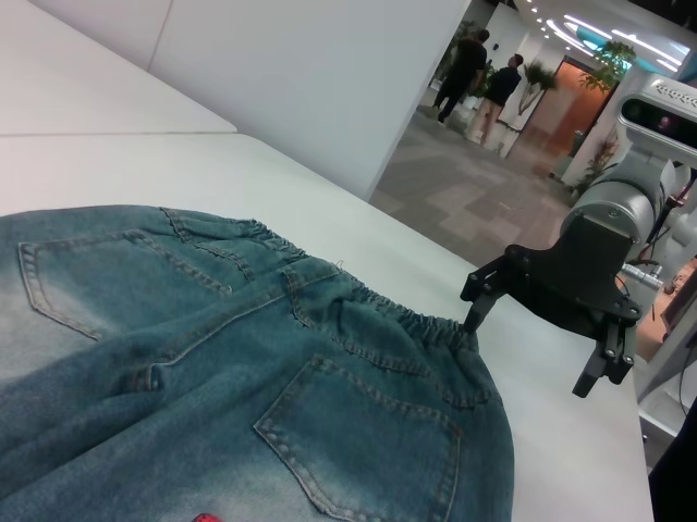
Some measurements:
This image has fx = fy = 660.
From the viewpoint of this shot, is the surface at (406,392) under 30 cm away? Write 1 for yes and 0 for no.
0
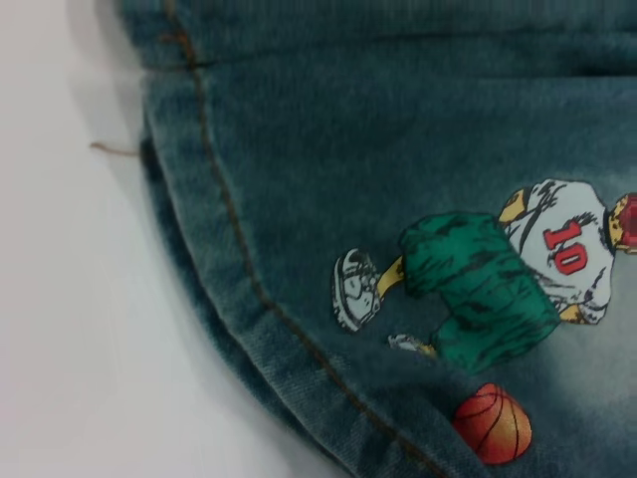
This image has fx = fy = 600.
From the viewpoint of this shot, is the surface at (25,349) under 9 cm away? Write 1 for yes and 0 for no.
0
